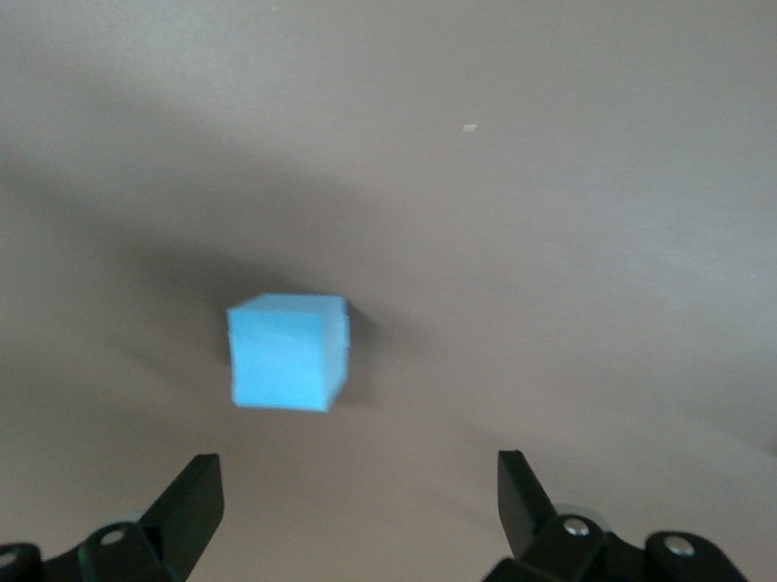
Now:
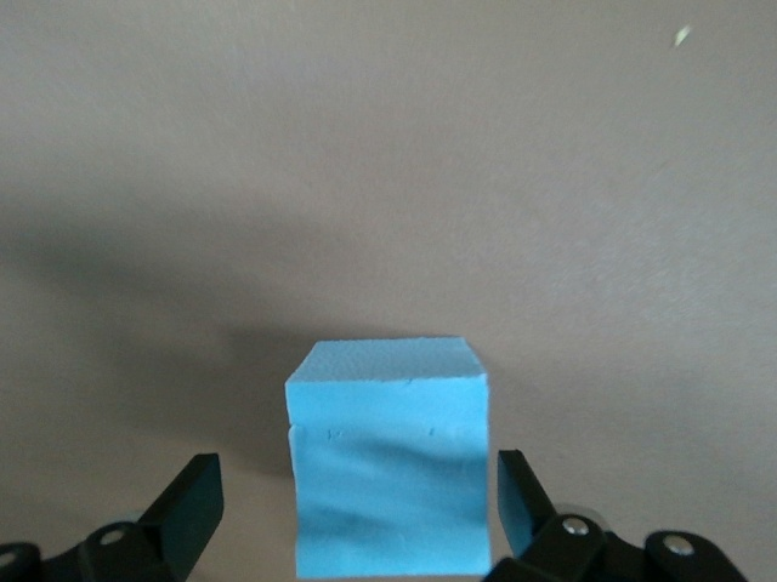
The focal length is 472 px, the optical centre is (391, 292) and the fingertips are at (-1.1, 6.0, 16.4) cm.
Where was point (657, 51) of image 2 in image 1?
[453, 134]
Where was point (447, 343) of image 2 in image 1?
[330, 298]
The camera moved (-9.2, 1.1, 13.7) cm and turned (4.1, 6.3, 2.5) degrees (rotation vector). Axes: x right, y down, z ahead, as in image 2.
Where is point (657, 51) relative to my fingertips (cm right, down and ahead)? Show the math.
Same point in image 1: (453, 134)
Lens distortion: small
Without the rotation = (453, 134) rotated by (-4.1, -6.3, -2.5) degrees = (394, 170)
Shift in x = 394 - 657 = -263 px
Pixels from centre = 394 - 391 = 3 px
Depth = (focal length * move right - pixels from centre * move ahead) / shift = (472 * (-9.2) - 3 * 13.7) / (-263) = (-4342.4 - 41.1) / (-263) = -4383.5 / (-263) = 16.7 cm
Right of the camera: about 9.5 cm
Down from the camera: about -8.7 cm
From the fingertips = (right, down, depth) - fingertips = (9.5, -8.7, 16.7) - (-1.1, 6.0, 16.4) = (10.6, -14.7, 0.3) cm
Between the fingers? no
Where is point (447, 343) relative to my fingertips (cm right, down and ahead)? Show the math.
Same point in image 1: (330, 298)
Lens distortion: small
Without the rotation = (330, 298) rotated by (-4.1, -6.3, -2.5) degrees = (277, 336)
Shift in x = 277 - 447 = -170 px
Pixels from centre = 277 - 391 = -114 px
Depth = (focal length * move right - pixels from centre * move ahead) / shift = (472 * (-9.2) - (-114) * 13.7) / (-170) = (-4342.4 - (-1561.8)) / (-170) = -2780.6 / (-170) = 16.4 cm
Right of the camera = (x - centre x) * depth / focal length = (447 - 391) * 16.4 / 472 = 1.9 cm
Down from the camera = (y - centre y) * depth / focal length = (343 - 292) * 16.4 / 472 = 1.8 cm
From the fingertips = (right, down, depth) - fingertips = (1.9, 1.8, 16.4) - (-1.1, 6.0, 16.4) = (3.0, -4.2, 0.0) cm
Between the fingers? no
